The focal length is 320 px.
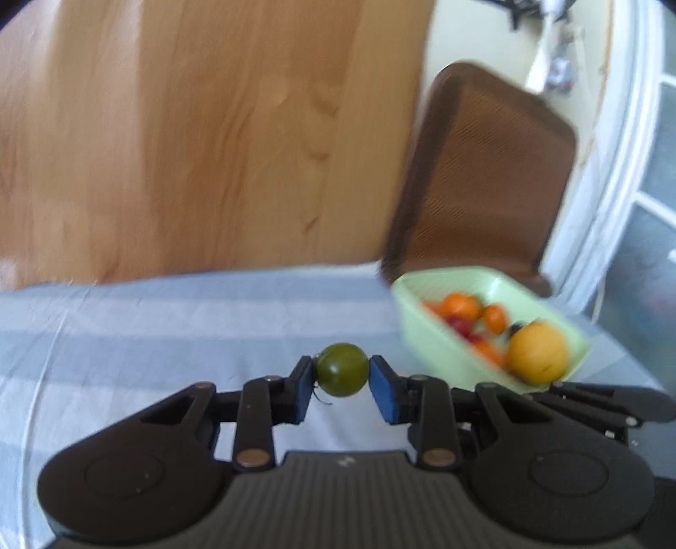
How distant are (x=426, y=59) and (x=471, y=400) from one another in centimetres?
36.3

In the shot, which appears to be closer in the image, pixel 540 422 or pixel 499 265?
pixel 540 422

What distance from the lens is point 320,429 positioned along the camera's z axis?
19.1cm

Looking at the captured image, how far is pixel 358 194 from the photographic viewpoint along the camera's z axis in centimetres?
35.8

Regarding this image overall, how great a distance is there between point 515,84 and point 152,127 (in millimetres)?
440

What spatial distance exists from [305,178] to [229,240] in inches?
4.31

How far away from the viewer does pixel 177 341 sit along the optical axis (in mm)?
231

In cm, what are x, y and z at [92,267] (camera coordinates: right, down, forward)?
(-28.5, -2.7, 26.8)

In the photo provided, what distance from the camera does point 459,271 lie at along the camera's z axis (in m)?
0.335

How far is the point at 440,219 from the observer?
0.401 m

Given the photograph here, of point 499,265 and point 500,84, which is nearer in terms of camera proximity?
point 500,84

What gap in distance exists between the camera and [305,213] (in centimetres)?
34.9

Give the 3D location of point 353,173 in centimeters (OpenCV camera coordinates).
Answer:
(0.8, -13.3, 34.0)

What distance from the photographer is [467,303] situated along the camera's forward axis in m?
0.306

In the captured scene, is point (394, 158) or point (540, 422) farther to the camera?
point (394, 158)

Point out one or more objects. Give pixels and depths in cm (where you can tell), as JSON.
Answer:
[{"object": "pale green bowl", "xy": [427, 334], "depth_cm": 25.0}, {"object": "large yellow-orange fruit", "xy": [537, 353], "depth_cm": 22.8}, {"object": "stem", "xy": [321, 400]}]

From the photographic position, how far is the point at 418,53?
27.5 cm

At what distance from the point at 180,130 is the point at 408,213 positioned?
28.1 centimetres
